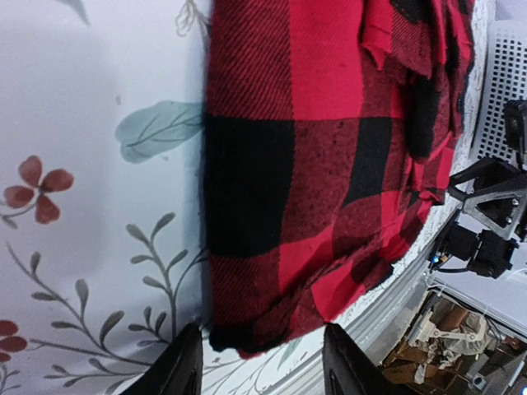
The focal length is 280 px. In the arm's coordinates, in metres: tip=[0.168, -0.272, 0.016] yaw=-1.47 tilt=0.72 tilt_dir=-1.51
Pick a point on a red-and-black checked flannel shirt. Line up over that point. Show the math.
Red-and-black checked flannel shirt: at (333, 118)
Spot straight below the gripper: (261, 335)
Error right in the image ≈ 0.030 m
Error up in the image ≈ 0.072 m
Image right, in the arm's axes = (cos(yaw), sin(yaw)) = (cos(-1.47), sin(-1.47)) = (0.101, -0.995)
Image up, in the arm's axes = (-sin(yaw), cos(yaw)) = (0.995, 0.101)
Move = error right × image right + error up × image up = 0.030 × (0.101, -0.995) + 0.072 × (0.995, 0.101) = (0.075, -0.023) m
Target = tip + move = (0.168, -0.272) + (0.075, -0.023) = (0.243, -0.295) m
Length of the move = √(0.075² + (-0.023)²) = 0.078 m
Lined up before moving (within 0.02 m)? 0.078 ≥ 0.02, so no
